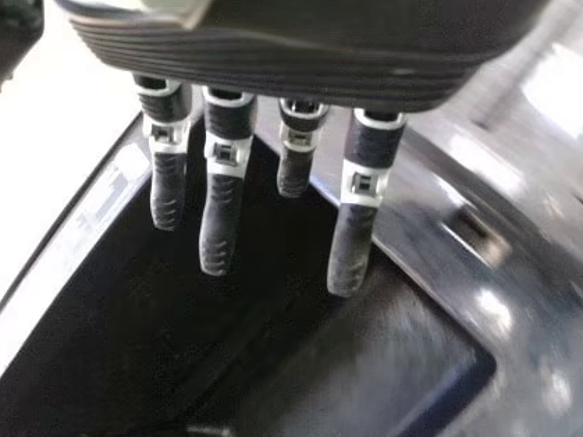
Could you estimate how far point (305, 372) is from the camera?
0.497 metres

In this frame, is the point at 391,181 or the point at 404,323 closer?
the point at 391,181

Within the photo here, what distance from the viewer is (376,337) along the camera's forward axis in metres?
0.475

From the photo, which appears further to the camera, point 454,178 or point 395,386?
point 395,386

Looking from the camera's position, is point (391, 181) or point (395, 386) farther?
point (395, 386)

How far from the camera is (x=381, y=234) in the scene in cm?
19.2

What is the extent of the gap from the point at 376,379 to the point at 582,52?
1.243 ft

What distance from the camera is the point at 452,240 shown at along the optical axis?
0.178m

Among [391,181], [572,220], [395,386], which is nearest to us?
[572,220]

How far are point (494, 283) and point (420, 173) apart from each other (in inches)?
1.96

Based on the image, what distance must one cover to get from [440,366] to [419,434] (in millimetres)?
66

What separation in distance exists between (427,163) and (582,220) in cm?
6.3

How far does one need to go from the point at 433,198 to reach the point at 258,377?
375mm

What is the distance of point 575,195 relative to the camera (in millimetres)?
139

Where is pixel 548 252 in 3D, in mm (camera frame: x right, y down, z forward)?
(82, 11, 149)

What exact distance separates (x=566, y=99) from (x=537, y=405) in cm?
10.0

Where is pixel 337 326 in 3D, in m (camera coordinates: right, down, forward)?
(0.045, 0.106, 0.493)

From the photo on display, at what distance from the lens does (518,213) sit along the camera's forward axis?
149mm

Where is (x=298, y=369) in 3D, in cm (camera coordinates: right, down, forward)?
(0.8, 15.2, 50.1)

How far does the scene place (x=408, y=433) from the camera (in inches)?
17.22

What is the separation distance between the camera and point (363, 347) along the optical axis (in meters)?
0.477

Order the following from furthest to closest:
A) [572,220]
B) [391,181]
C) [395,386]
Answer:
1. [395,386]
2. [391,181]
3. [572,220]

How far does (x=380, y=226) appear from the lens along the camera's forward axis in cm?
19.3
